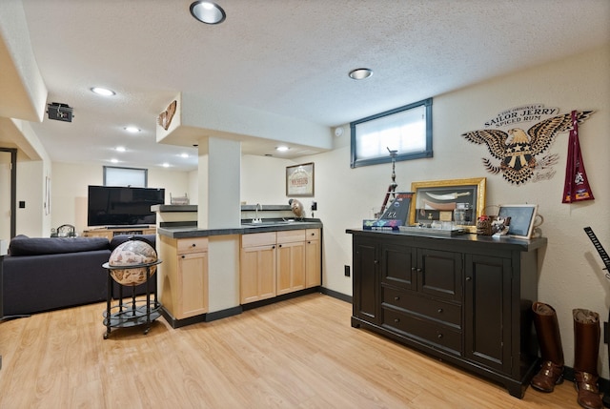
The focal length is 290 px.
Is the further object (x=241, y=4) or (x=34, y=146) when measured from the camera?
(x=34, y=146)

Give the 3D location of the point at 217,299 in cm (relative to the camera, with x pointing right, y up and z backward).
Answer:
(-98, -107, -320)

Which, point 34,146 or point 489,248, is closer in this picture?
point 489,248

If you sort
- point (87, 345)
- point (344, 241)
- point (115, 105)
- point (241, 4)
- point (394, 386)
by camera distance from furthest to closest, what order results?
1. point (344, 241)
2. point (115, 105)
3. point (87, 345)
4. point (394, 386)
5. point (241, 4)

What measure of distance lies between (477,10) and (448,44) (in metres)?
0.34

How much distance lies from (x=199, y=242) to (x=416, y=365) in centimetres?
234

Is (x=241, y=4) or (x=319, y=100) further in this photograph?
(x=319, y=100)

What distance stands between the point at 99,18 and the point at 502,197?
3.17 metres

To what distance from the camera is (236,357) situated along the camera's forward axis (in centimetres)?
237

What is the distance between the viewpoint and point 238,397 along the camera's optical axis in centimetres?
188

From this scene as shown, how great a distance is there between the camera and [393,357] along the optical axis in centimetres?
238

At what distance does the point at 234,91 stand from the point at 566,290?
3.22 m

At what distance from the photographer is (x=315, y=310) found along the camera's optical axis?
135 inches

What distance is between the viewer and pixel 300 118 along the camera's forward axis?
12.0 ft

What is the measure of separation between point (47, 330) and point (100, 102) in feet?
7.80

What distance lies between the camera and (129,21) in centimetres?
171

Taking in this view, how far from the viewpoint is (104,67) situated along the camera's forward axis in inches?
89.4

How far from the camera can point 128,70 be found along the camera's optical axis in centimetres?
232

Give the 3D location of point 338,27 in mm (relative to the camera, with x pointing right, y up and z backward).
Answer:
(211, 1104, -1776)

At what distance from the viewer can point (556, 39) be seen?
1.89 metres

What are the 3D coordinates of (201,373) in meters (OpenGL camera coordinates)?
(-0.78, -1.27, -2.14)

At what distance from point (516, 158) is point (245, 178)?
466 centimetres

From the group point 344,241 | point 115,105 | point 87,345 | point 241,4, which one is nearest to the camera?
point 241,4
